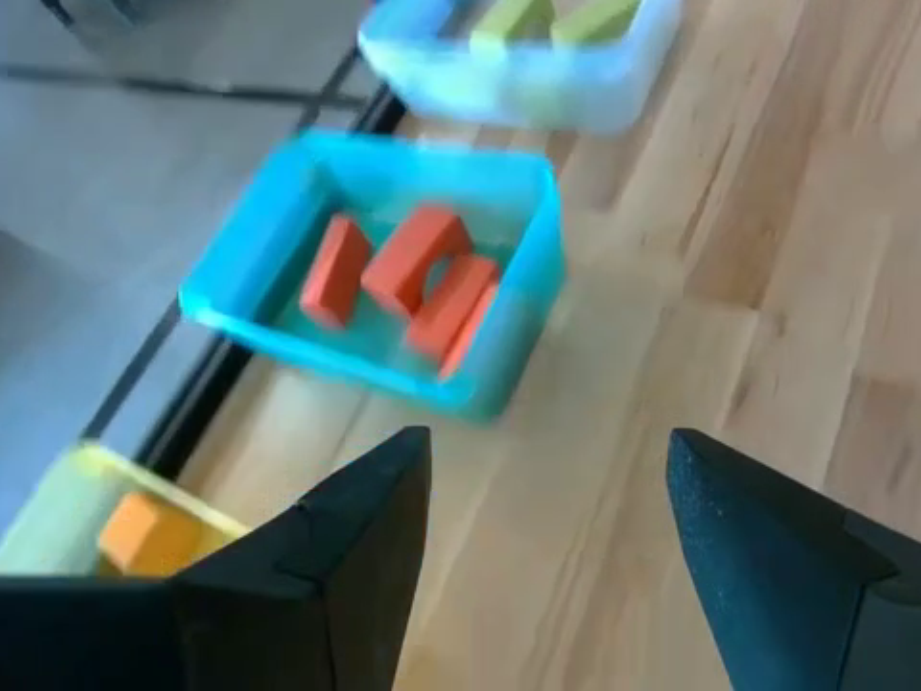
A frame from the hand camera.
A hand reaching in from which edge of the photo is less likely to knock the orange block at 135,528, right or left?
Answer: right
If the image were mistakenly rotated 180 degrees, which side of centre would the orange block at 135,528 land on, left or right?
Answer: right
